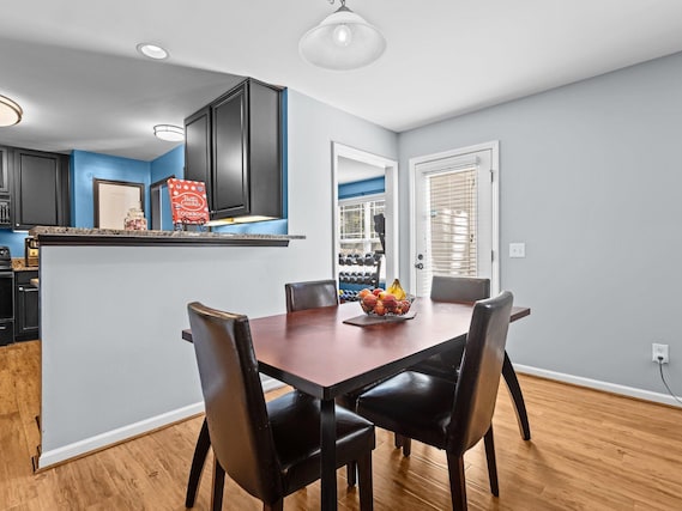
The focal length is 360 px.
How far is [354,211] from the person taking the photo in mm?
6880

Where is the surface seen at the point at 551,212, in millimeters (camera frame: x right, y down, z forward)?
(1745, -358, 3099)

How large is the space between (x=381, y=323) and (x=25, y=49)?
2.89 meters

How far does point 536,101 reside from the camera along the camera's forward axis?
125 inches

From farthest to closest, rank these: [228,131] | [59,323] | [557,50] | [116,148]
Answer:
[116,148], [228,131], [557,50], [59,323]

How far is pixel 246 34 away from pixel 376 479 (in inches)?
102

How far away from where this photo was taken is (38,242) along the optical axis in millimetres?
1770

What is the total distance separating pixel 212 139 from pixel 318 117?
96 centimetres

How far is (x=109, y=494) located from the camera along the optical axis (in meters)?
1.59

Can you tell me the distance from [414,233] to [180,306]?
8.33 feet

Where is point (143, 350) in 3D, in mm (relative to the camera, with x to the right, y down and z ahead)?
(-1208, 577, 2169)

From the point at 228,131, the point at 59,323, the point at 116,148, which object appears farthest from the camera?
the point at 116,148

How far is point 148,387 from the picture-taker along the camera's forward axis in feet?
7.17

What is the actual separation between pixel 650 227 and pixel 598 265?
399 millimetres

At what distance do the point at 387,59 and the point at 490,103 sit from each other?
1.30 m

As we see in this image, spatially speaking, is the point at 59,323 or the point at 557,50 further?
the point at 557,50

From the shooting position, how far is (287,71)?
2692 mm

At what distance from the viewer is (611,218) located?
2813 millimetres

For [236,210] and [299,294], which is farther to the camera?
[236,210]

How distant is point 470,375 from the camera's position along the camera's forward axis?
1.26 meters

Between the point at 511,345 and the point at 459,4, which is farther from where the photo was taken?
the point at 511,345

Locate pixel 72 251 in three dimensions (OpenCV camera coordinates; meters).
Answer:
(-1.43, -0.02, 1.88)

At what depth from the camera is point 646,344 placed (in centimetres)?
268
